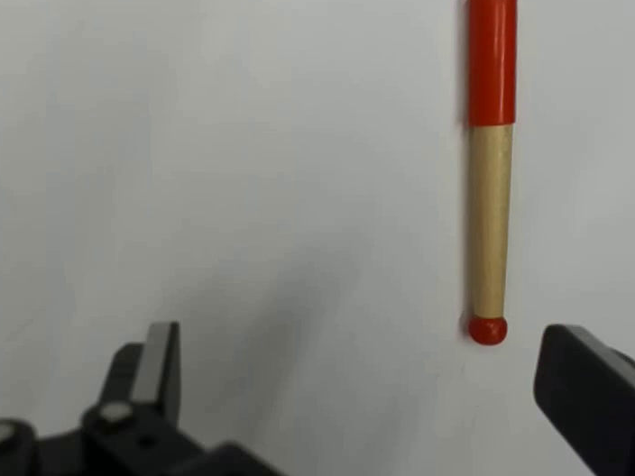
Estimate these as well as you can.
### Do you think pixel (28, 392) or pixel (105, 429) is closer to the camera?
Pixel (105, 429)

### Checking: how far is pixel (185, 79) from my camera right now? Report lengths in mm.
Around 228 millimeters

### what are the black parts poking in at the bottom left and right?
They're the fingers of the gripper.

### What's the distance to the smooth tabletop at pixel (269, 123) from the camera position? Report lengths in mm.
Around 239 millimeters

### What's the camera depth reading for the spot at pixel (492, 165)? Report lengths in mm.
Around 252 millimeters

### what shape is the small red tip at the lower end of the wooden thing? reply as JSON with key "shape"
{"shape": "round"}

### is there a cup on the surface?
No, no cup.

